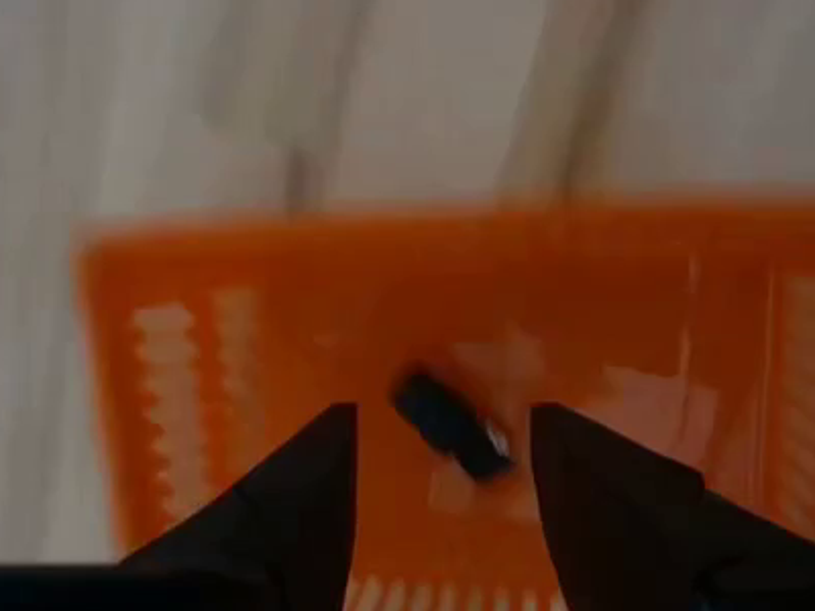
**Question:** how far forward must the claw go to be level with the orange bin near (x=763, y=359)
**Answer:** 1.7 inches

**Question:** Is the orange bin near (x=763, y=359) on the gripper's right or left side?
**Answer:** right

